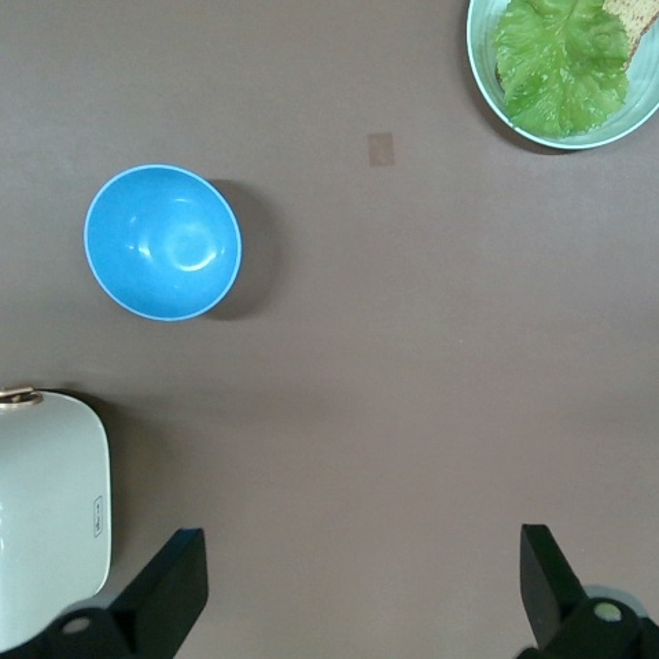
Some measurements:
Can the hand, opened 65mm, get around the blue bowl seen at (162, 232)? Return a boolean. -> false
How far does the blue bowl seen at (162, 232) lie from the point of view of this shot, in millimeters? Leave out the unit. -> 499
